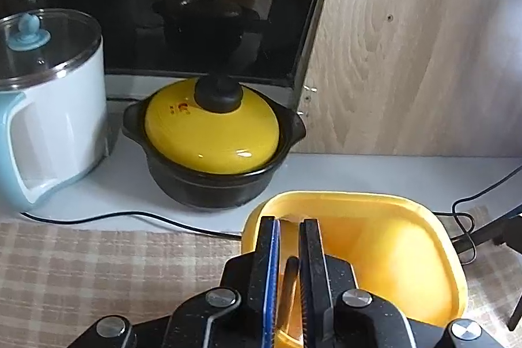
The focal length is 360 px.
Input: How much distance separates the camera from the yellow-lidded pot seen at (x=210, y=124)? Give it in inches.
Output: It's about 13.2 in away.
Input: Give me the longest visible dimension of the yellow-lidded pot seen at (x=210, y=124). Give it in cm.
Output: I'd put the yellow-lidded pot seen at (x=210, y=124) at 14.3 cm.
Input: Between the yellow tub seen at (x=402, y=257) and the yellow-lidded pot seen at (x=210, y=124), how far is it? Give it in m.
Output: The distance is about 0.210 m.
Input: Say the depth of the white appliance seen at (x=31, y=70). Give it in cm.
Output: The depth is 25.2 cm.
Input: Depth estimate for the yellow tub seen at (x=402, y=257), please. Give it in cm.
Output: 25.5 cm, roughly.
